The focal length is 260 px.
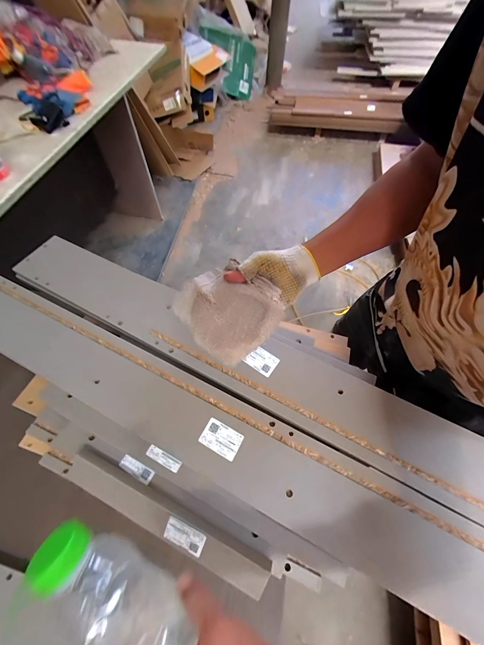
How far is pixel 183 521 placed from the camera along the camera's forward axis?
1.247 ft

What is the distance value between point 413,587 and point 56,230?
5.980ft

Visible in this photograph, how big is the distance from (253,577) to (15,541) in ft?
1.64

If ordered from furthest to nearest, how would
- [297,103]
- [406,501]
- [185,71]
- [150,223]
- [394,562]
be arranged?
1. [297,103]
2. [185,71]
3. [150,223]
4. [406,501]
5. [394,562]

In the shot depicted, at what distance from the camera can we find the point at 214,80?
211.6 cm

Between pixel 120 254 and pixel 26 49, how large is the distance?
0.82 meters

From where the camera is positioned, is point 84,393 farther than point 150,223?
No

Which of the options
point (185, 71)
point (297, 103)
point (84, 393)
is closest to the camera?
point (84, 393)

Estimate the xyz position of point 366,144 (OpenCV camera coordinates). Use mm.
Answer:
(983, -1405, 2069)

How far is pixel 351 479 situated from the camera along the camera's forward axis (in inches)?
14.98

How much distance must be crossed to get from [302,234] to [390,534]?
1.52m

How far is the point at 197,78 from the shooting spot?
1.93m

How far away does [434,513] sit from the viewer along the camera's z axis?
1.182 ft

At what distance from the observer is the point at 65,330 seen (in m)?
0.50

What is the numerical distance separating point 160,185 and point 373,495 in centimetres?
193.6

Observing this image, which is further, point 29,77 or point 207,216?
point 207,216

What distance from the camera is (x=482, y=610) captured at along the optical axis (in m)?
0.31

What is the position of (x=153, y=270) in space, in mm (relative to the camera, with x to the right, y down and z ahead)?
(-490, -287, 1458)

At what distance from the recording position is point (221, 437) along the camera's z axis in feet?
1.33

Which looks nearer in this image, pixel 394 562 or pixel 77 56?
pixel 394 562

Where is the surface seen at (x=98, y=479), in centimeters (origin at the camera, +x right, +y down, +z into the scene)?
(-22.3, 24.3, 40.7)

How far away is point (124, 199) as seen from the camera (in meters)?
1.62

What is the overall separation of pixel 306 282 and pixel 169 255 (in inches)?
51.12
